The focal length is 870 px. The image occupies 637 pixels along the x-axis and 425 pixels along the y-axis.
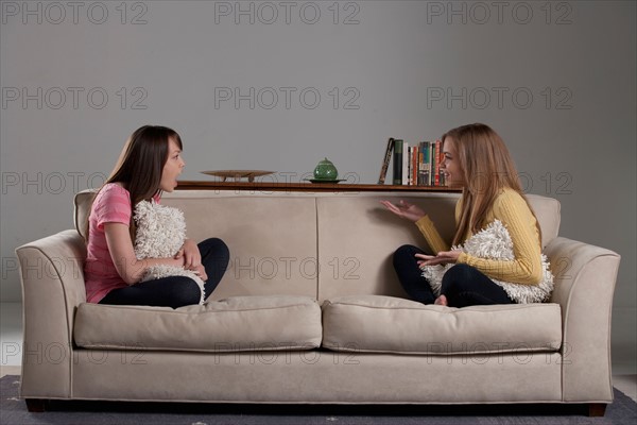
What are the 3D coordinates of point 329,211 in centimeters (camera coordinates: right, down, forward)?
(4, 0, 329)

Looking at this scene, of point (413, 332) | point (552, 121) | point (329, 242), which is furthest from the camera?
point (552, 121)

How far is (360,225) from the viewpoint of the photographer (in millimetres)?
3271

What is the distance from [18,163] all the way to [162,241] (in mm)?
2704

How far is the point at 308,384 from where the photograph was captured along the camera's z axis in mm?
2688

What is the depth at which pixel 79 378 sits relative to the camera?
271cm

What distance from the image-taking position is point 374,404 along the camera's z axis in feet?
9.40

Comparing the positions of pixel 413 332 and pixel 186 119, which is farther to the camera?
pixel 186 119

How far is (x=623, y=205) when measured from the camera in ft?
17.2

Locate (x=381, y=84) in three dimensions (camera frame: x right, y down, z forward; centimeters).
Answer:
(38, -76, 520)

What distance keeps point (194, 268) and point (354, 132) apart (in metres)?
2.42

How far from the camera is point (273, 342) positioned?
2674 mm

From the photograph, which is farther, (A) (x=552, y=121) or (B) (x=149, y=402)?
(A) (x=552, y=121)

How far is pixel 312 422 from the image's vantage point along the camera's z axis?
2.69 meters

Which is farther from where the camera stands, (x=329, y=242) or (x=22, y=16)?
(x=22, y=16)

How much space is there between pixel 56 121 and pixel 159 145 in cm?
254

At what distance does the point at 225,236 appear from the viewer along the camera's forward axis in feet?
10.6

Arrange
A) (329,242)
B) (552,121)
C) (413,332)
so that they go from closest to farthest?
1. (413,332)
2. (329,242)
3. (552,121)

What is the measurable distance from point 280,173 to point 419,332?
2.65 metres

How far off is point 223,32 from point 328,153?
0.95 metres

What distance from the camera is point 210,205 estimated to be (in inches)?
129

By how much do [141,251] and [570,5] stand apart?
339 cm

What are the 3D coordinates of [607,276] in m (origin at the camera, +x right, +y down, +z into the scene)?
(0.92, 0.20, 2.76)
